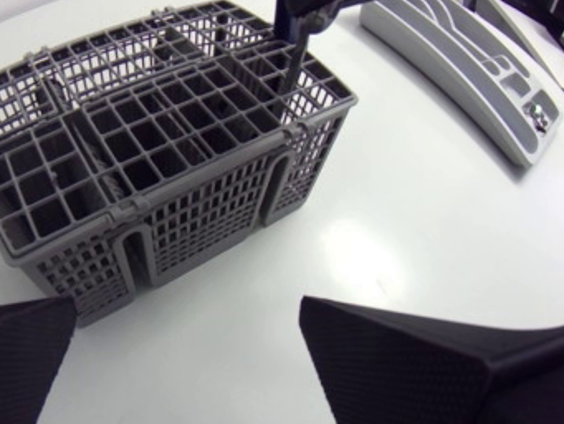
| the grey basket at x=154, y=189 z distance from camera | 15.9 cm. |
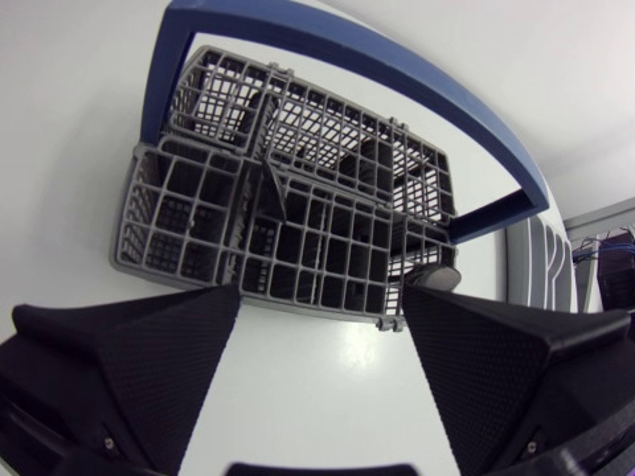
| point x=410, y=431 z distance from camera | 22.7 cm. |
